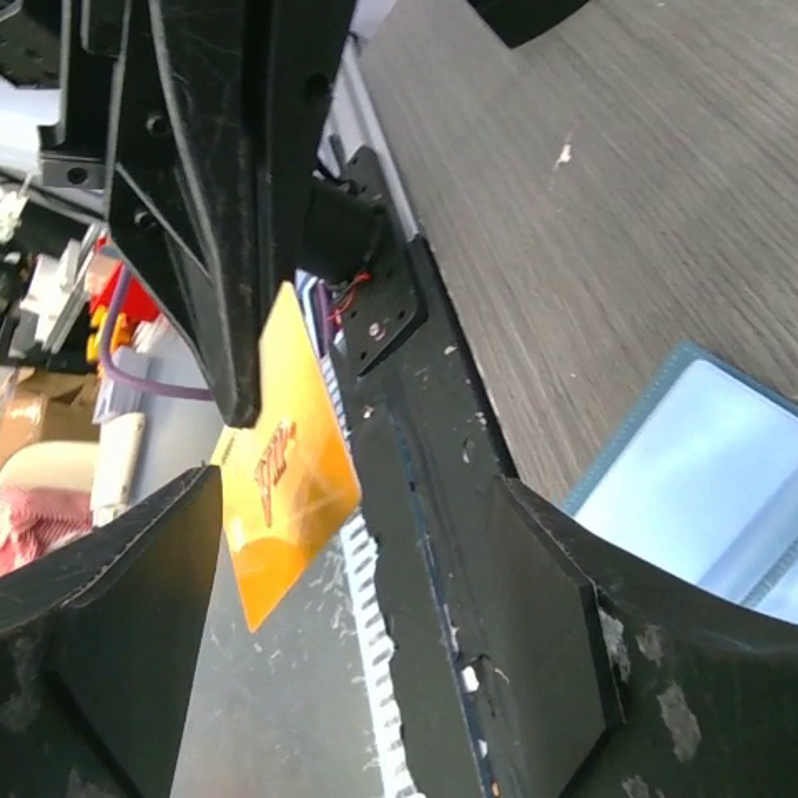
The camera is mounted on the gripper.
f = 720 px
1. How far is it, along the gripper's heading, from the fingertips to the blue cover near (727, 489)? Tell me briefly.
Looks like 5.0 centimeters.
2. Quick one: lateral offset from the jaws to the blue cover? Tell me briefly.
Maybe 12.8 centimeters right.
